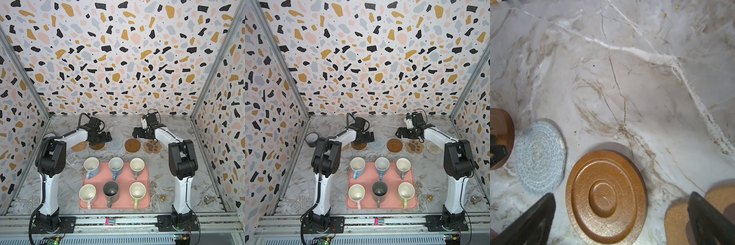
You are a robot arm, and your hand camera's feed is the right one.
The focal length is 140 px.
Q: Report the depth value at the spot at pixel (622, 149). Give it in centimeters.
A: around 17.6 cm
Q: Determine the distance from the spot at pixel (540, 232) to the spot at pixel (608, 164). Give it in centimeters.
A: around 9.7 cm
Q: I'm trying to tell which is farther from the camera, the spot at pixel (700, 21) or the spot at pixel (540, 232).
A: the spot at pixel (700, 21)
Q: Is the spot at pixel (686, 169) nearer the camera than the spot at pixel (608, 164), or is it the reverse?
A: the spot at pixel (686, 169)
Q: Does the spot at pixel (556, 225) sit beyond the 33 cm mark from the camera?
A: no
